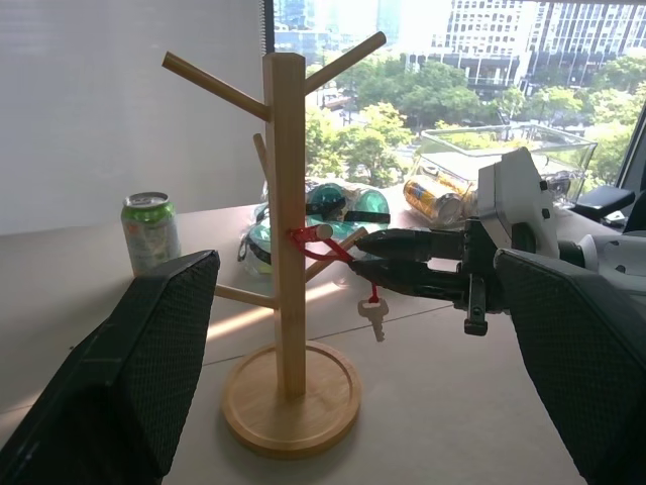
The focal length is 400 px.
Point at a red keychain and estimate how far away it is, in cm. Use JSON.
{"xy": [333, 249], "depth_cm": 26.2}
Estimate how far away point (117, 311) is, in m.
0.067
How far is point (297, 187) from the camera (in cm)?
25.2
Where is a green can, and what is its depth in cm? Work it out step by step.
Location: (149, 233)
Endpoints: (126, 237), (176, 226)
Apparent span = √((176 - 126)² + (237 - 226)²) = 51 px
True span ≈ 6.0 cm
Distance = focal length · true span / apparent span = 400 · 6.0 / 51 = 47.1 cm
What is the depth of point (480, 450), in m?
0.296
